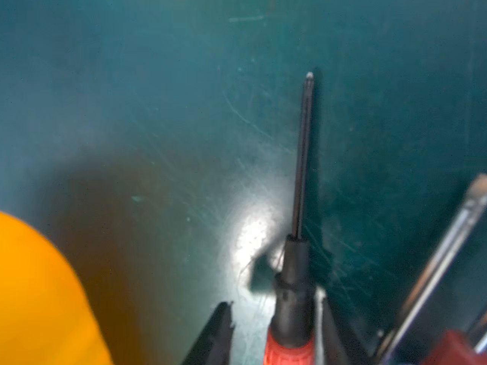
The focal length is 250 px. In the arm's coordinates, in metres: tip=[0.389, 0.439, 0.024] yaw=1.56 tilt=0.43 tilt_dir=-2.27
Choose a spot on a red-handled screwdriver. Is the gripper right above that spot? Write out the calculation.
Red-handled screwdriver: pixel (287, 363)
Spot straight below the gripper: (270, 327)
Error right in the image ≈ 0.009 m
Error up in the image ≈ -0.006 m
Image right, in the arm's axes = (cos(yaw), sin(yaw)) = (cos(1.56), sin(1.56)) = (0.011, 1.000)
Image up, in the arm's axes = (-sin(yaw), cos(yaw)) = (-1.000, 0.011)
Move = error right × image right + error up × image up = 0.009 × (0.011, 1.000) + (-0.006) × (-1.000, 0.011) = (0.006, 0.009) m
Goal = tip + move = (0.389, 0.439) + (0.006, 0.009) = (0.395, 0.448) m
Distance to move = √(0.006² + 0.009²) = 0.011 m
Lined up (within 0.02 m)? 0.011 < 0.02, so yes
